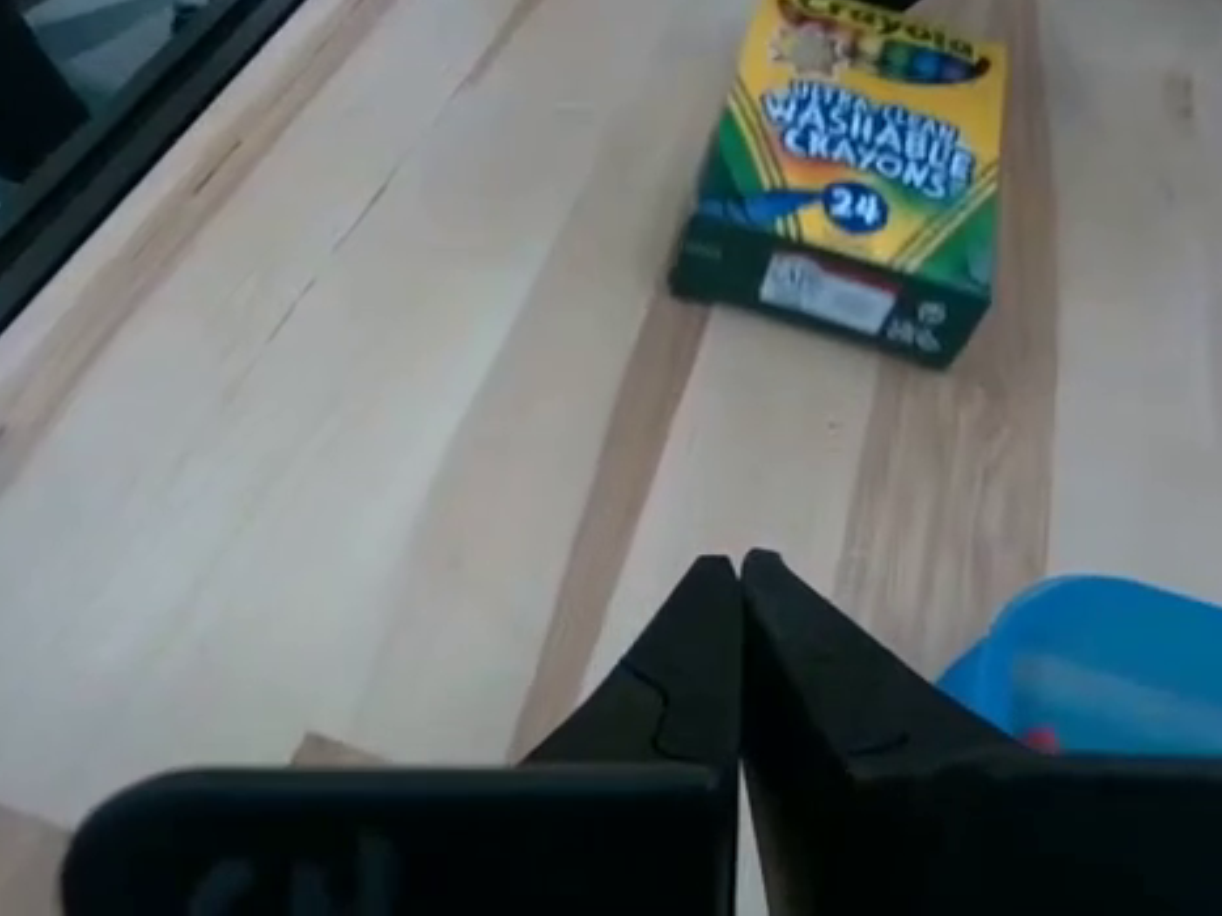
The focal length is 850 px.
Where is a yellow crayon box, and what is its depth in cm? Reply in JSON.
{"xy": [841, 221], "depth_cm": 19.1}
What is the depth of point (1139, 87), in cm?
28.6
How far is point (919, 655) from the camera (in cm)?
17.4
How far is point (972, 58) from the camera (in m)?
0.225
